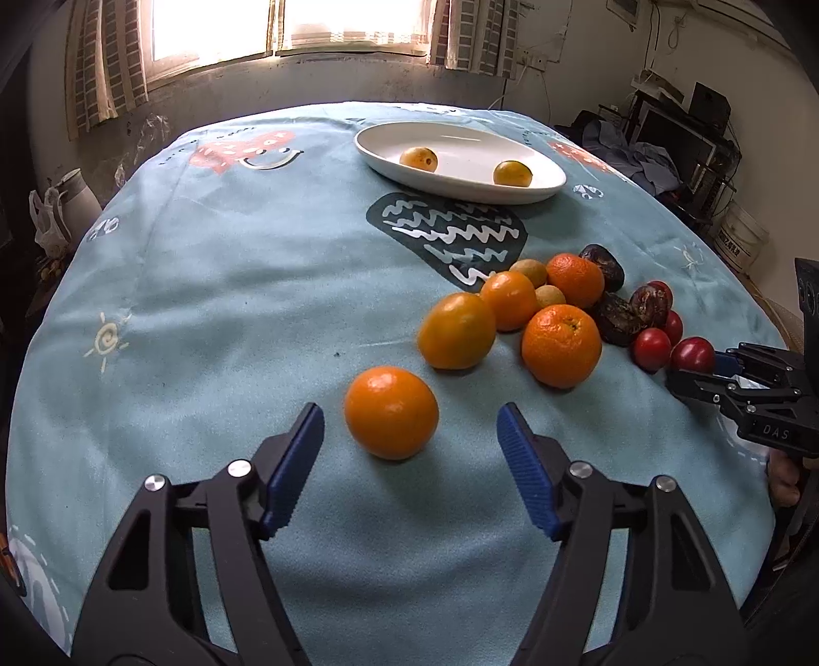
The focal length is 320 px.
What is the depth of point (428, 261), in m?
0.222
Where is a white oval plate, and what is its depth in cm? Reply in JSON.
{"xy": [460, 189], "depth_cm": 25.4}
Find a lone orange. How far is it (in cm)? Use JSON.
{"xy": [391, 412], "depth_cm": 11.5}
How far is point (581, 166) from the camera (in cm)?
43.3
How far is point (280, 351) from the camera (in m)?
0.159
